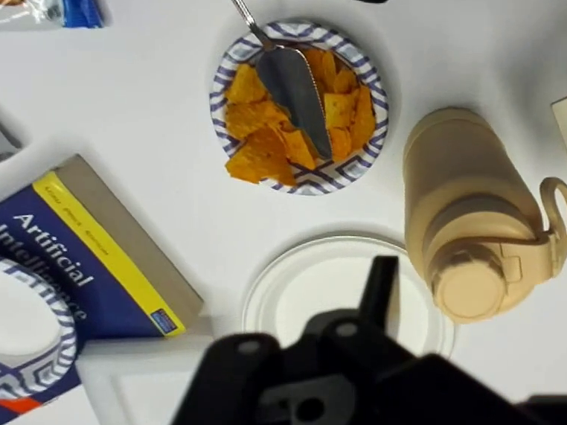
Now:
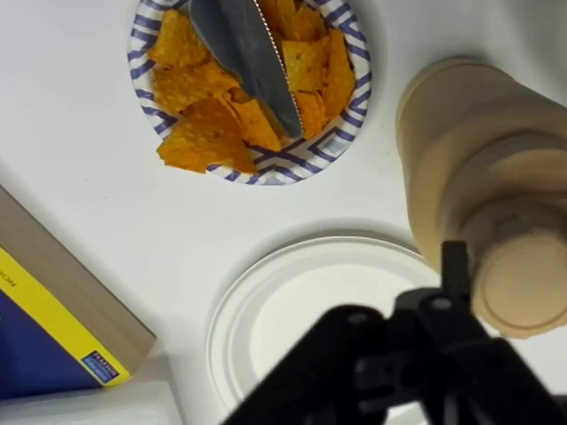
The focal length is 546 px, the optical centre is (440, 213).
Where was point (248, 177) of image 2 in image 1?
[289, 188]
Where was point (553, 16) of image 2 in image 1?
[532, 83]
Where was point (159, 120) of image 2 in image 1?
[227, 142]
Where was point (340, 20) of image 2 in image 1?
[368, 80]
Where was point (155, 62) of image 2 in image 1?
[228, 99]
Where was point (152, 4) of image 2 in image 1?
[232, 59]
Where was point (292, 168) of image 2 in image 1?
[322, 184]
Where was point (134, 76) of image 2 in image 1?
[212, 109]
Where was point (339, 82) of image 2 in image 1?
[363, 124]
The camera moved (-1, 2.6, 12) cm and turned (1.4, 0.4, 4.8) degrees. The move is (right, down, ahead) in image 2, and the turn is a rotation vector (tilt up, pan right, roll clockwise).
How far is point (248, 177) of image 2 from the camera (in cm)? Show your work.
Match in image 1: (289, 188)
Lens distortion: small
With the camera's turn undone = (289, 188) rotated by (-1.4, -0.4, -4.8) degrees = (284, 214)
Disparity in y = 214 - 177 = 37 px
Pixels from centre = 214 - 213 = 1 px
Depth = (focal length * move down - pixels from centre * move ahead) / disparity = (546 * 2.6 - 1 * 12) / 37 = (1419.6 - 12) / 37 = 1407.6 / 37 = 38.0 cm
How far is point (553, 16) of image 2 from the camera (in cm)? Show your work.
Match in image 1: (532, 83)
Lens distortion: small
With the camera's turn undone = (532, 83) rotated by (-1.4, -0.4, -4.8) degrees = (517, 90)
Disparity in y = 90 - 16 = 74 px
Pixels from centre = 90 - 213 = -123 px
Depth = (focal length * move down - pixels from centre * move ahead) / disparity = (546 * 2.6 - (-123) * 12) / 74 = (1419.6 - (-1476)) / 74 = 2895.6 / 74 = 39.1 cm
